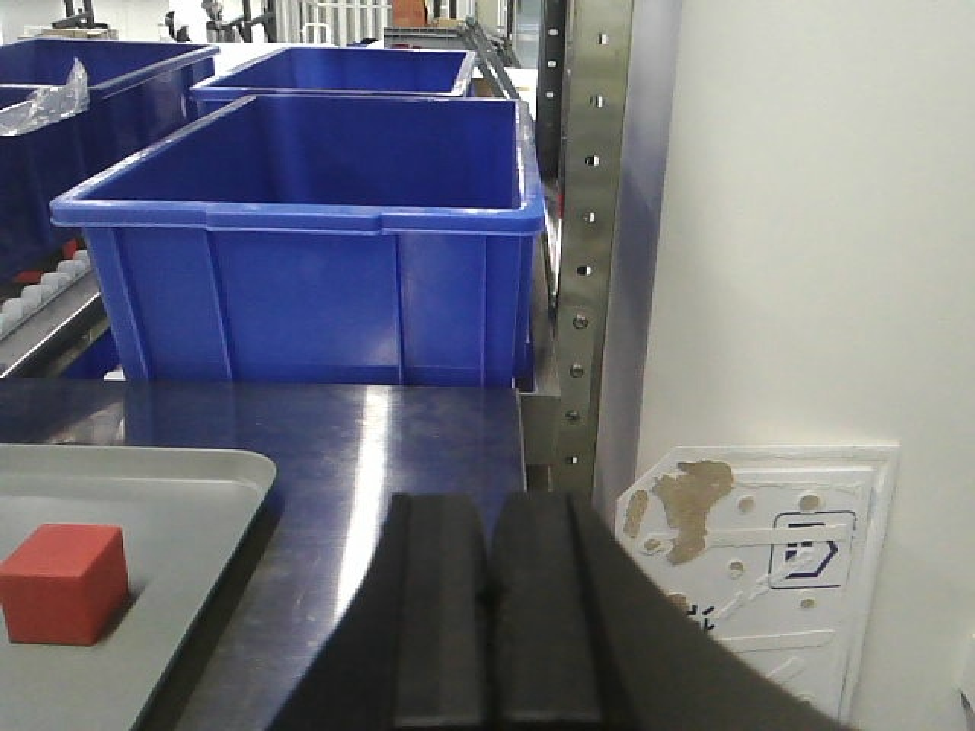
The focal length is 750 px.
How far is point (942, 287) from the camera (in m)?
0.761
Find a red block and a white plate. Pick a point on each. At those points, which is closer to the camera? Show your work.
Red block: at (61, 582), depth ≈ 29.2 cm
White plate: at (770, 565), depth ≈ 83.7 cm
Compare the depths: 29.2 < 83.7
Closer: red block
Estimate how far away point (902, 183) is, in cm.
73.0
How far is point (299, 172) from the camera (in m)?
0.948
